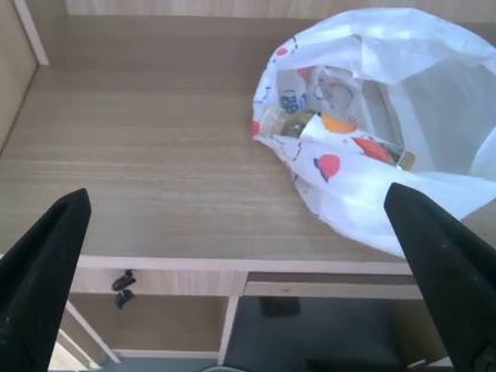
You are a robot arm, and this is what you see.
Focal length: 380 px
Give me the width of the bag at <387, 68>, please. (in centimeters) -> Looks like 25.8 cm.
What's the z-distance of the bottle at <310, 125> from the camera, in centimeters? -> That's 44.1 cm.
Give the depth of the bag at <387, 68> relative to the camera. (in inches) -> About 19.9 in from the camera.
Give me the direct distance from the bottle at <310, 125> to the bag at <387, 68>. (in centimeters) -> 16.7 cm or so.
